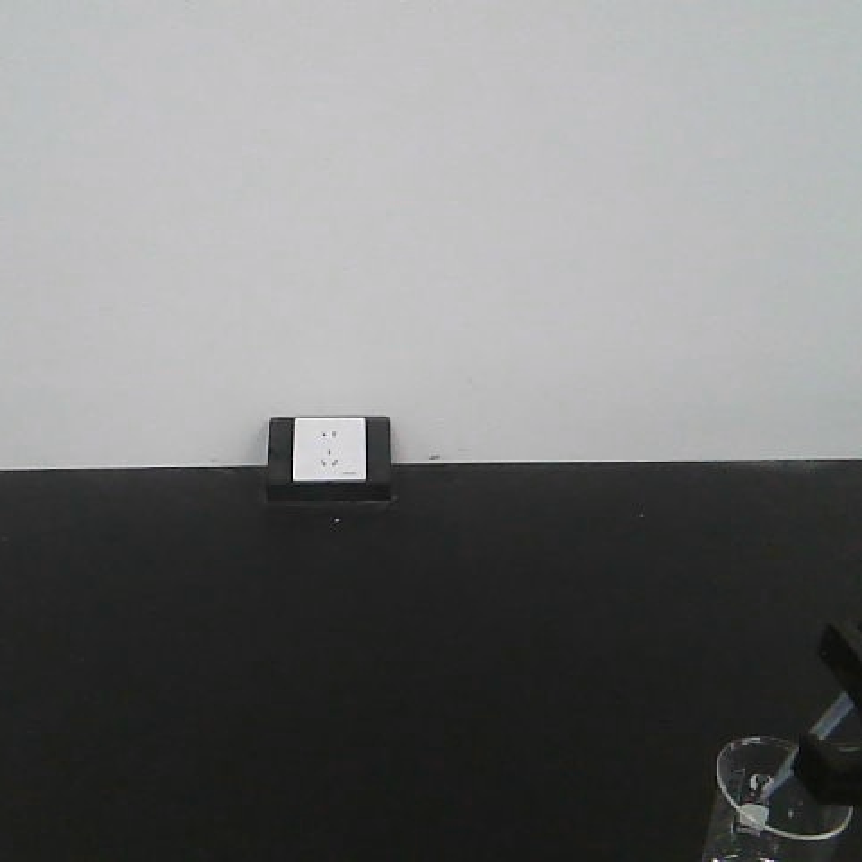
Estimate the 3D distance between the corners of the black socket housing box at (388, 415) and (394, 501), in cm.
11.2
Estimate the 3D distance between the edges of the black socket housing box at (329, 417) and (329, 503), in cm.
11.0
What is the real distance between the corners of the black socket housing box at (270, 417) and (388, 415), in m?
0.145
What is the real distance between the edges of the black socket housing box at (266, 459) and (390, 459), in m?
0.148
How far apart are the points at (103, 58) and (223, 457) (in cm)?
46.6
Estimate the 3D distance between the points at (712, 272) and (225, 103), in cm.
58.3
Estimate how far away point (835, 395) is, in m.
1.101
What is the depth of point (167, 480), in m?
1.076
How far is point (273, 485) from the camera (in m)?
1.029
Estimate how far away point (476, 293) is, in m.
1.021
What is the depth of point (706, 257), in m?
1.027
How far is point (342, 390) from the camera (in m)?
1.072
